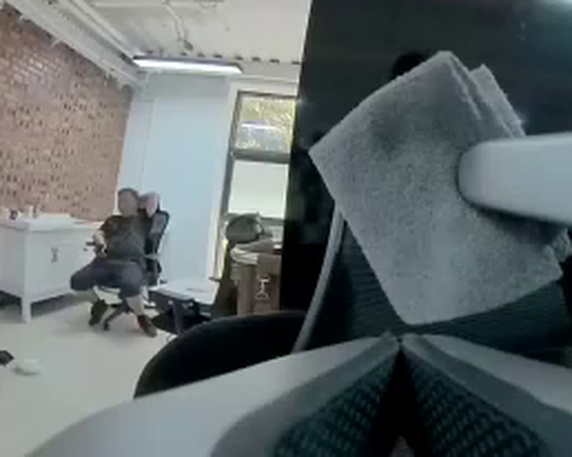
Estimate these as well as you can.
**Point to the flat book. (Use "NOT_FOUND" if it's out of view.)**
NOT_FOUND

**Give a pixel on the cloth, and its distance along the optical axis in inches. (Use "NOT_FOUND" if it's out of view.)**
(417,194), 4.9 inches

